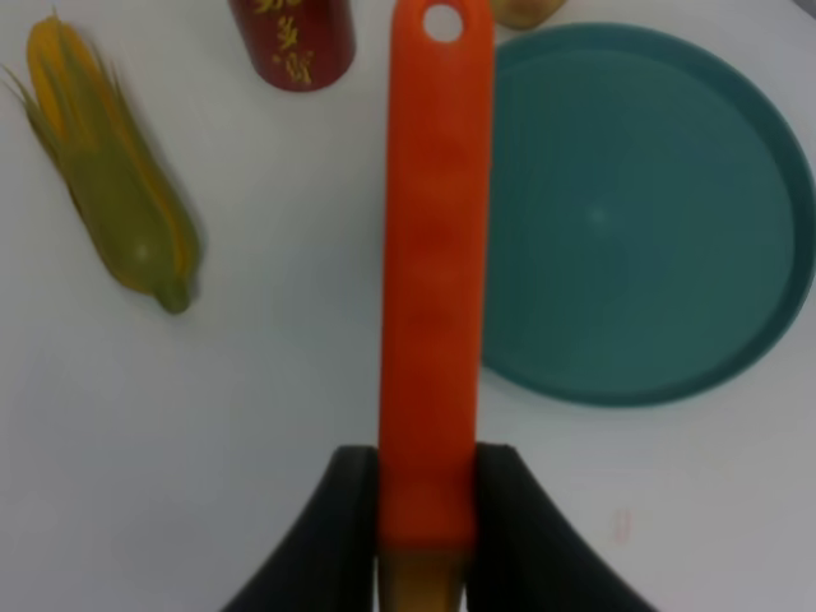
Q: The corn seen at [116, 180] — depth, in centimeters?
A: 38.9 centimeters
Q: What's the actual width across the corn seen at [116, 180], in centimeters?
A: 4.6 centimeters
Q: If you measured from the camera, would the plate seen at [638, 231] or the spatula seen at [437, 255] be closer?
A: The spatula
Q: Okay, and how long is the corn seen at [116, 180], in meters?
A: 0.178 meters
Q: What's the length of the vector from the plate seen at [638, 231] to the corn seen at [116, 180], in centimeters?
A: 27.3 centimeters
